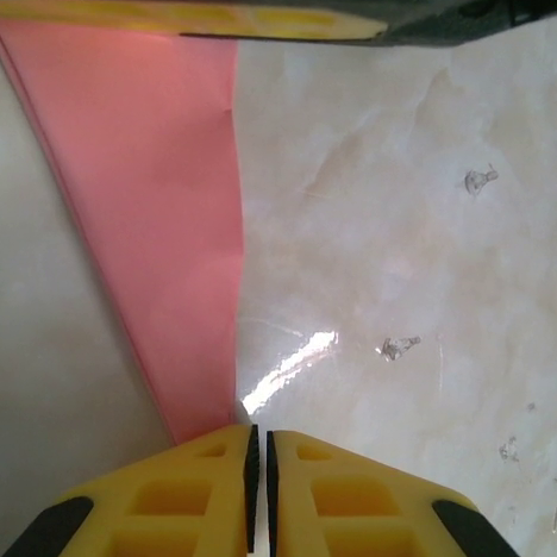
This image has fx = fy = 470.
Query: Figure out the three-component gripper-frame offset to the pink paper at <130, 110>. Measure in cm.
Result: Looks like 2.4 cm left, 6.3 cm up and 2.0 cm forward.
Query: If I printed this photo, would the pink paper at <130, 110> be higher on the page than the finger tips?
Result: Yes.
